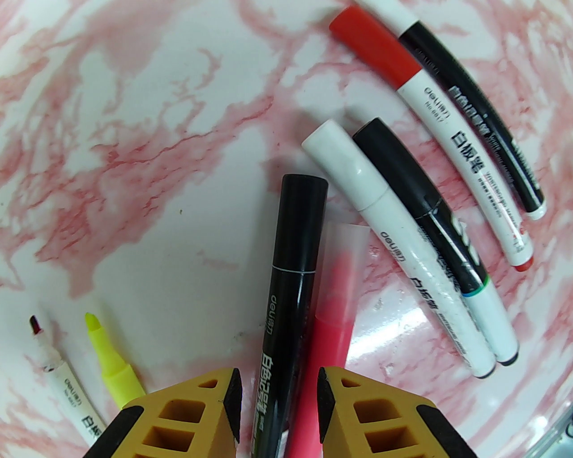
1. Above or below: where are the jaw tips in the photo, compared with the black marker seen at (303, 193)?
below
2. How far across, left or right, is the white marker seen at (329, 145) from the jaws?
0.024 m right
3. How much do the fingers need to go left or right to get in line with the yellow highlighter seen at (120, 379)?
0.058 m left
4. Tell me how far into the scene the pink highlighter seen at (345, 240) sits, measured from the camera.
0.102 m
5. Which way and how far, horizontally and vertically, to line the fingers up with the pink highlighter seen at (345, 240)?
0.029 m right; 0.033 m up
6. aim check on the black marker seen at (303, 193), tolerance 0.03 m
no
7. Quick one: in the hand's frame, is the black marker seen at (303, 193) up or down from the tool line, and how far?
0.049 m up
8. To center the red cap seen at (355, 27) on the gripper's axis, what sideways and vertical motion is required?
0.038 m right; 0.110 m up
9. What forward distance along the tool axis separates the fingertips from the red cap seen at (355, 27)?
0.058 m
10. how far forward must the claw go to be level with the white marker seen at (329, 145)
0.036 m
